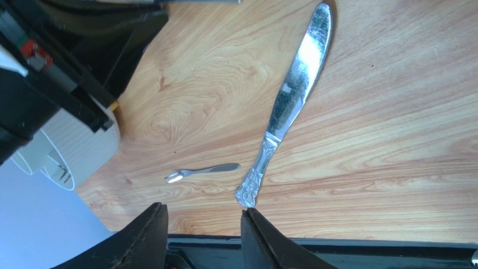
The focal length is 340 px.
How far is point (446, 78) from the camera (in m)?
0.175
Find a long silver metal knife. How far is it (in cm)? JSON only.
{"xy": [308, 61], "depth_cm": 21.4}
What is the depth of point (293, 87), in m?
0.234
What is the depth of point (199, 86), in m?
0.301
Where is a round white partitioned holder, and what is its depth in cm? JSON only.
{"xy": [68, 150], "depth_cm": 36.4}
